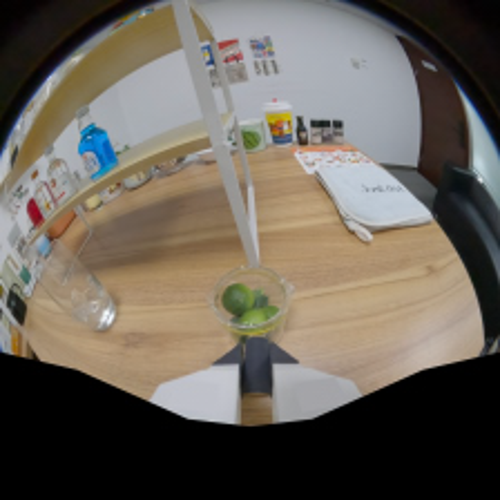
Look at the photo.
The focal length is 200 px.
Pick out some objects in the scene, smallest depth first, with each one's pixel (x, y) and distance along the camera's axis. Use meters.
- wooden shelf: [193, 137]; 0.136 m
- white fabric pouch: [369, 199]; 0.259 m
- spice jar: [338, 128]; 0.468 m
- spice jar: [315, 126]; 0.472 m
- spice jar: [327, 137]; 0.493 m
- small dark bottle: [302, 135]; 0.496 m
- green lime: [251, 139]; 0.498 m

